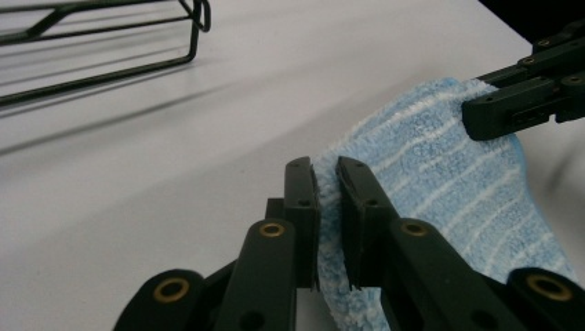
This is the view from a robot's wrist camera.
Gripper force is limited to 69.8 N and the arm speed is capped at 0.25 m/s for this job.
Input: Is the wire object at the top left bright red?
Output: No, the wire object at the top left is black.
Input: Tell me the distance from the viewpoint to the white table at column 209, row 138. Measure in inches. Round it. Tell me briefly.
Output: In camera coordinates, the white table at column 209, row 138 has a depth of 6 inches.
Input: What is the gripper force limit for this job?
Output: 69.8 N
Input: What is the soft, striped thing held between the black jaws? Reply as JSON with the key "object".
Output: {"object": "cloth"}
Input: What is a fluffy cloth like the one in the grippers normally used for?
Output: Wiping or drying things
